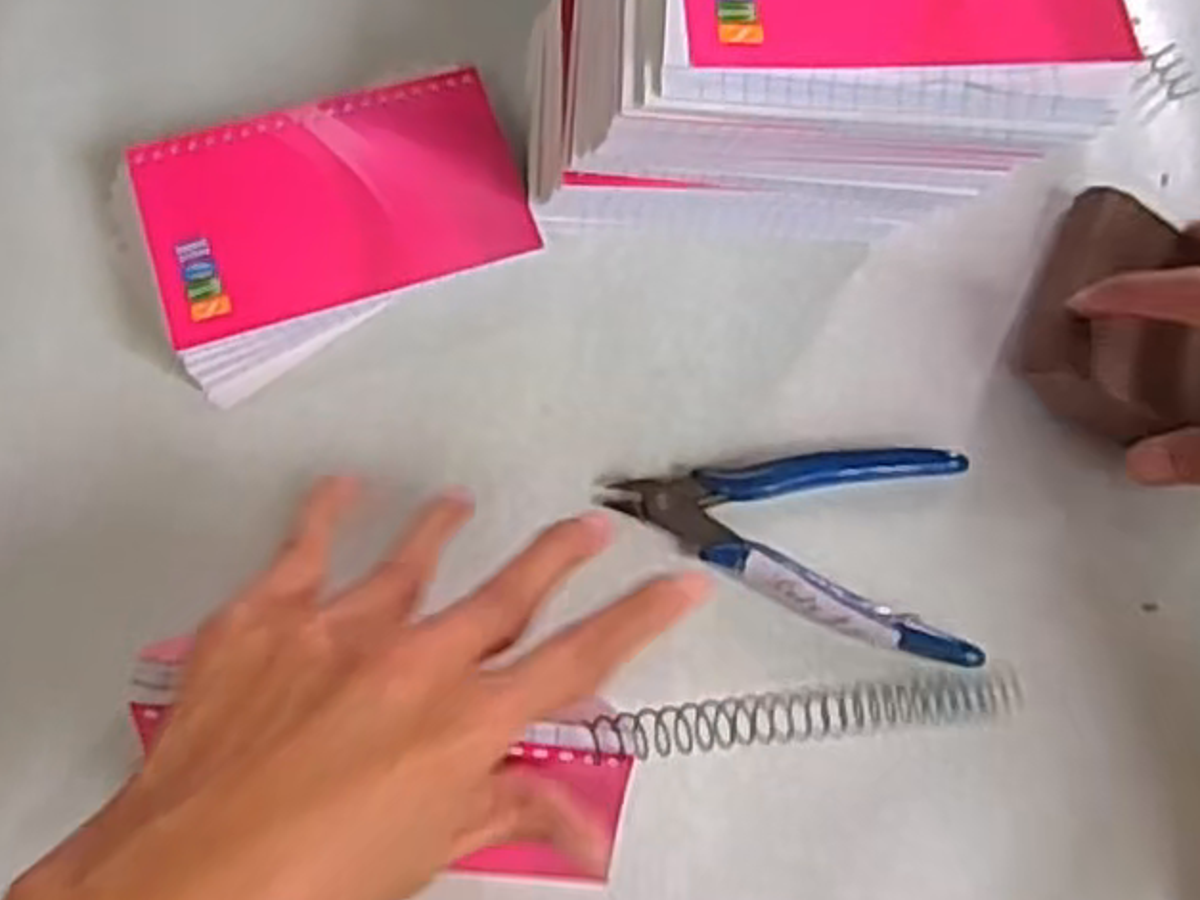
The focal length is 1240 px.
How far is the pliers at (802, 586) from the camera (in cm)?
40.8
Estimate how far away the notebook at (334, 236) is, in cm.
43.6
